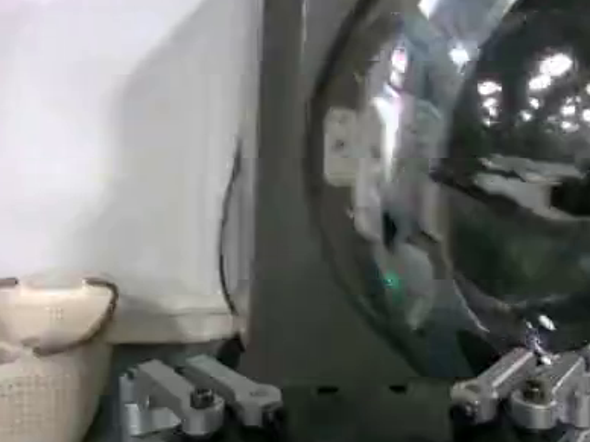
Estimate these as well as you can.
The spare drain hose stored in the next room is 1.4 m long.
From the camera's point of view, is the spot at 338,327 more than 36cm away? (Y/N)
Y.
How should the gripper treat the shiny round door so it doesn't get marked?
Hold it gently by its rim and avoid scraping the hard metal fingers across the glossy surface.
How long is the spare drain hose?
The spare drain hose is 1.4 m long.
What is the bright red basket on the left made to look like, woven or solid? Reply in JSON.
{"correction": "the basket is cream or off-white, not bright red", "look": "its side has a perforated or woven-looking texture"}
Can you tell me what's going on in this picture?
Metal gripper fingers point toward a grey machine with a glossy round door, with a pale basket beside it and a white wall behind.
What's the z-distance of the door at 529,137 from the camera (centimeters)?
About 61.1cm.
